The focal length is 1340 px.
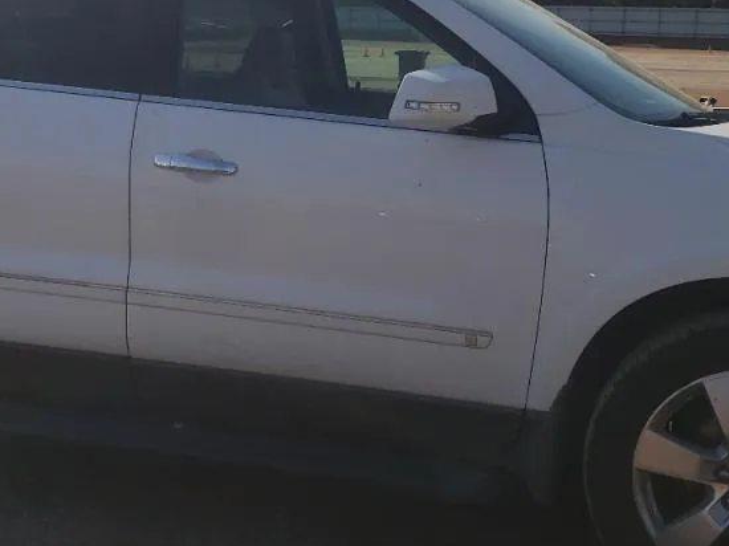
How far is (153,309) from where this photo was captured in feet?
12.5

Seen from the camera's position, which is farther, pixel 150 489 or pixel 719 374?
pixel 150 489

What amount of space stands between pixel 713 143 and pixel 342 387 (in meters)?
1.19

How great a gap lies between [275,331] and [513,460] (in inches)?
28.8

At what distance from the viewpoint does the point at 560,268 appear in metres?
3.52

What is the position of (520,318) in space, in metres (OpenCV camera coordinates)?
(0.41, 0.12, 3.57)

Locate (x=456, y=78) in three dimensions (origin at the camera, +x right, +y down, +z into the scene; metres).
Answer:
(0.24, -0.51, 3.48)

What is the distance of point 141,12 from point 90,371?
3.54ft

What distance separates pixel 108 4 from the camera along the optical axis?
4.02 meters

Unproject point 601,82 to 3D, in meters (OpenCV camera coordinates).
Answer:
(0.70, -0.56, 3.93)

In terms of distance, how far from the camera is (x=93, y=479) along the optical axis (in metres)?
4.46

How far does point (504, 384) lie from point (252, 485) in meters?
1.18

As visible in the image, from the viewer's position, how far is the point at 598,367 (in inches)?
143

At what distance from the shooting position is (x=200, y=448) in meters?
3.84

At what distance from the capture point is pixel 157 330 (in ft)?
12.6

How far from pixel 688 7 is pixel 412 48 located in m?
74.2

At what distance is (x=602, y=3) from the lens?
7460cm

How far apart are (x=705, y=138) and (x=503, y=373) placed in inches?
32.5

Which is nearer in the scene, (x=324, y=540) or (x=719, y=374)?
(x=719, y=374)

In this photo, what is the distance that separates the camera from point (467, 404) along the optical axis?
12.0 feet
